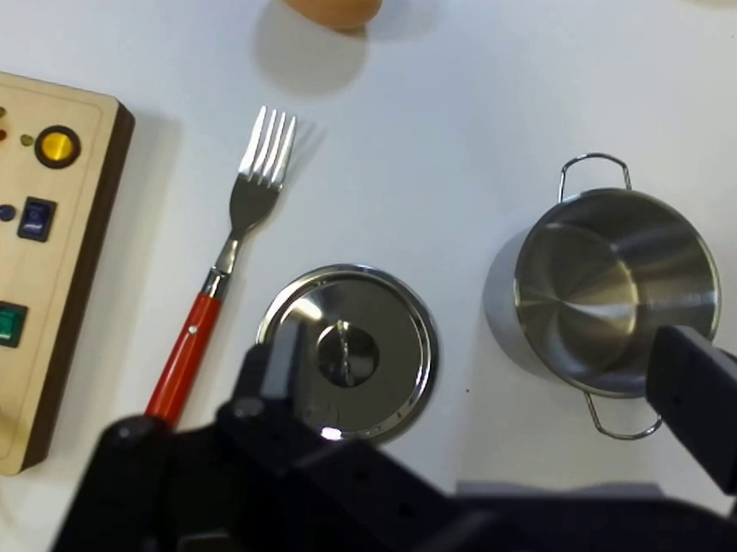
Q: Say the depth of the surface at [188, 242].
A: About 34.8 cm
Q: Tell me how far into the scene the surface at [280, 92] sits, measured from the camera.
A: About 35.9 cm
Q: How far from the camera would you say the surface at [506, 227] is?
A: About 35.3 cm
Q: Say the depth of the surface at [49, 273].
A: About 31.7 cm
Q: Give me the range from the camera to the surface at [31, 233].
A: About 31.7 cm
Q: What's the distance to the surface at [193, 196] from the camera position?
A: About 35.1 cm
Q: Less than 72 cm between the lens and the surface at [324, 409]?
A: Yes
